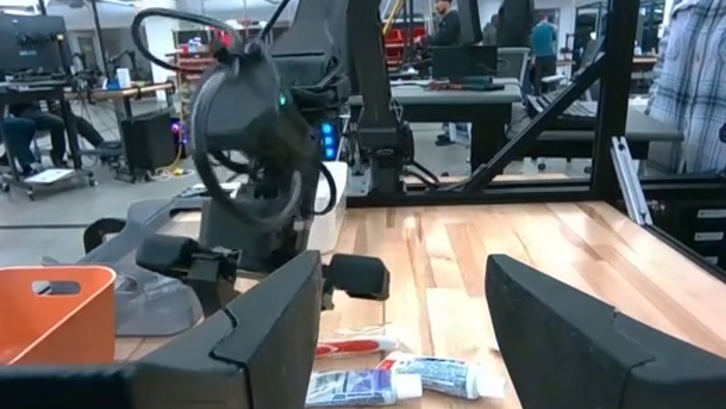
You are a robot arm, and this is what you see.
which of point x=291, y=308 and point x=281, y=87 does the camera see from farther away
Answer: Point x=281, y=87
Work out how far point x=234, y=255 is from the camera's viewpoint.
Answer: Approx. 30.5 cm
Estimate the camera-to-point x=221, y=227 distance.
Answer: Approx. 30.0 cm
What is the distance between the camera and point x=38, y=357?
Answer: Approx. 29.0 cm
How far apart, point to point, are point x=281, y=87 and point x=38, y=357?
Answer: Approx. 23.3 cm
